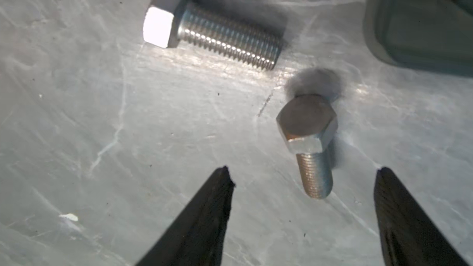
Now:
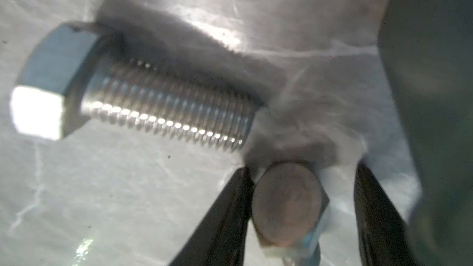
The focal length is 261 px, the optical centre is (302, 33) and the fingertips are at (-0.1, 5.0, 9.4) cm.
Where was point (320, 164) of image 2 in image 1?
[330, 97]
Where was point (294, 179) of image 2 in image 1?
[311, 103]
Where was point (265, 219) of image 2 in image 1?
[288, 122]
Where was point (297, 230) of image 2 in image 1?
[311, 129]
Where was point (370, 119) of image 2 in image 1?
[364, 55]
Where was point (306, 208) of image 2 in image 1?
[318, 118]
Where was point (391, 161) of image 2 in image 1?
[381, 92]
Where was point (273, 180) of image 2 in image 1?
[295, 104]
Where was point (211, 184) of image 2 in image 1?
[247, 120]
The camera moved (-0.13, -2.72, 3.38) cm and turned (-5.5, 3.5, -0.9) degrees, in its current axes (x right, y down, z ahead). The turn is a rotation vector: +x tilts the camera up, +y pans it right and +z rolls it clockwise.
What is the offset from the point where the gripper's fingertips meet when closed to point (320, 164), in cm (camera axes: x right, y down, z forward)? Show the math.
Same point in image 1: (330, 97)
Lens distortion: small
Corrected for the turn = (330, 97) rotated by (5.5, -3.5, 0.9) degrees = (313, 71)
Disparity in y = 71 - 164 = -93 px
Pixels from centre = 71 - 33 = 38 px
Depth = (focal length · move down - pixels from centre · move ahead) / disparity = (261 · (-2.72) - 38 · 3.38) / (-93) = (-709.92 - 128.44) / (-93) = -838.36 / (-93) = 9.0 cm
Right of the camera ≈ 0.6 cm
Down from the camera ≈ 4.3 cm
From the fingertips = (right, down, depth) - fingertips = (0.6, 4.3, 9.0) - (-0.1, 5.0, 9.4) = (0.7, -0.7, -0.4) cm
Is that point where the fingertips would close? yes
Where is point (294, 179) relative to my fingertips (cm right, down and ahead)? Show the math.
Same point in image 1: (311, 103)
Lens distortion: small
Corrected for the turn = (311, 103) rotated by (5.5, -3.5, 0.9) degrees = (294, 77)
Disparity in y = 77 - 179 = -102 px
Pixels from centre = 77 - 33 = 44 px
Depth = (focal length · move down - pixels from centre · move ahead) / disparity = (261 · (-2.72) - 44 · 3.38) / (-102) = (-709.92 - 148.72) / (-102) = -858.64 / (-102) = 8.4 cm
Right of the camera ≈ -0.3 cm
Down from the camera ≈ 4.4 cm
From the fingertips = (right, down, depth) - fingertips = (-0.3, 4.4, 8.4) - (-0.1, 5.0, 9.4) = (-0.2, -0.6, -1.0) cm
Is that point where the fingertips would close? yes
